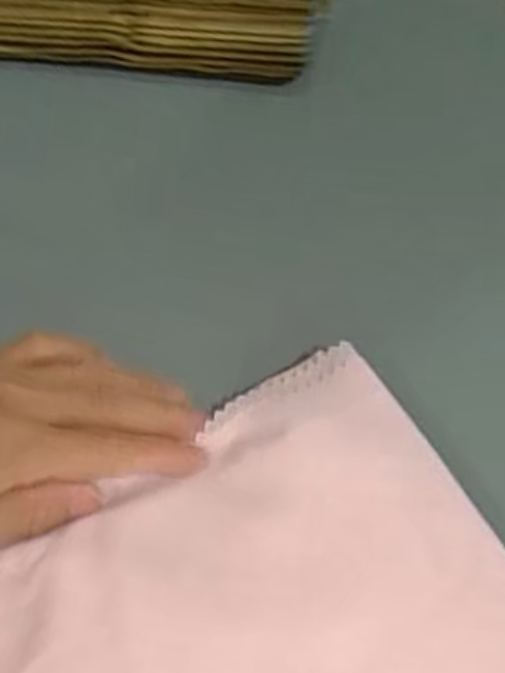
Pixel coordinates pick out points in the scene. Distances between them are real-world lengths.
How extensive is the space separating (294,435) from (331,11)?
0.39 meters

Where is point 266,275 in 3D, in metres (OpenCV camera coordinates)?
(0.010, -0.044, 0.673)

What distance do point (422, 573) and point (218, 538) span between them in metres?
0.08

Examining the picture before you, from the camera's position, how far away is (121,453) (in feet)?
1.32

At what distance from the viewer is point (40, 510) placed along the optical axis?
0.39 metres

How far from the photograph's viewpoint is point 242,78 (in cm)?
60.3

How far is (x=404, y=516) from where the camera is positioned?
390mm

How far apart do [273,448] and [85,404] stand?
3.30 inches

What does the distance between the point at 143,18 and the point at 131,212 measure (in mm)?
136

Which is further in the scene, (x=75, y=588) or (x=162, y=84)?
(x=162, y=84)

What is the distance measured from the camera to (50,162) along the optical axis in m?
0.65

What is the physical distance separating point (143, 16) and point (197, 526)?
1.223ft

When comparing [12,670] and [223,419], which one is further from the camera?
[223,419]

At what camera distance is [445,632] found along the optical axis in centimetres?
36.4

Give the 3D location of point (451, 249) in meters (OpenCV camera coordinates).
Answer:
(0.134, -0.060, 0.635)

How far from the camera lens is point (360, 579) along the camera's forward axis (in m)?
0.38

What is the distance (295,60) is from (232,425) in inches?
11.37

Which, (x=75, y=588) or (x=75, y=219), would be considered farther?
(x=75, y=219)

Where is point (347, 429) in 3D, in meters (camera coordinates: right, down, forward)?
(0.041, 0.040, 0.415)

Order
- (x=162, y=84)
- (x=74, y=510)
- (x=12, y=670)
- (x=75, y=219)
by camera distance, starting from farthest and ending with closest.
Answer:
1. (x=75, y=219)
2. (x=162, y=84)
3. (x=74, y=510)
4. (x=12, y=670)

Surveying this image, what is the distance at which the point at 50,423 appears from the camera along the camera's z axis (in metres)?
0.39

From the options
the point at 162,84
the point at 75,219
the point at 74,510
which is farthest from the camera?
the point at 75,219

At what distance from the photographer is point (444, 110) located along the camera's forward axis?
2.080ft
